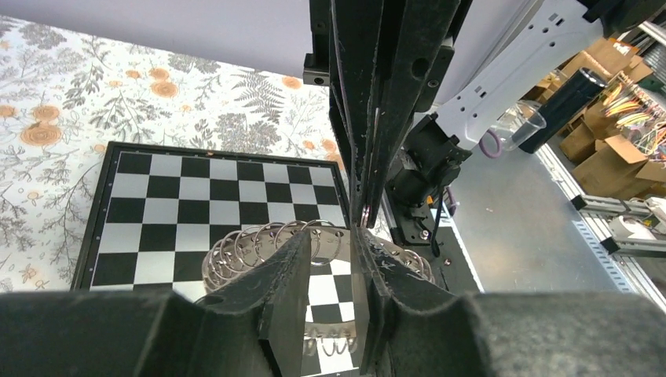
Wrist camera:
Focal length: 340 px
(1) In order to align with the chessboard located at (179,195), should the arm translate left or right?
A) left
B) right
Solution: A
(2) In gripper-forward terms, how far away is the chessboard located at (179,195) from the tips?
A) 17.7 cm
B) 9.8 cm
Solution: A
